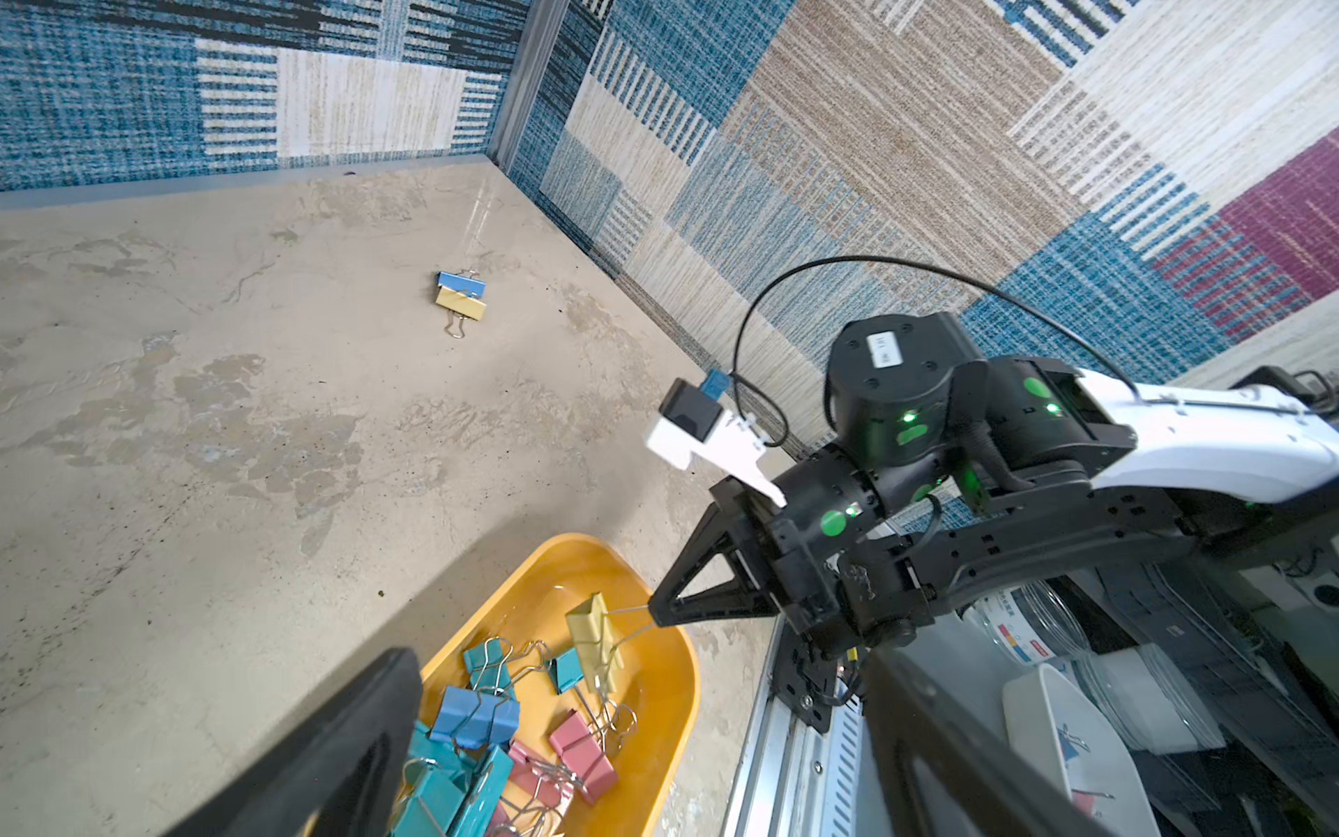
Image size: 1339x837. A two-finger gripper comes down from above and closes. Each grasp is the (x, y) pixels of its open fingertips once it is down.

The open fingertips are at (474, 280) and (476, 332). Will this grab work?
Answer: Yes

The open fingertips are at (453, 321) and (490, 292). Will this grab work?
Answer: Yes

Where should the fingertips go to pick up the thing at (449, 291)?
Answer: [[426, 291], [489, 309]]

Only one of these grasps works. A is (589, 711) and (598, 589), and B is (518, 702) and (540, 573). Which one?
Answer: A

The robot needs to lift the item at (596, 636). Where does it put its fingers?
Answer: [[545, 661], [624, 631]]

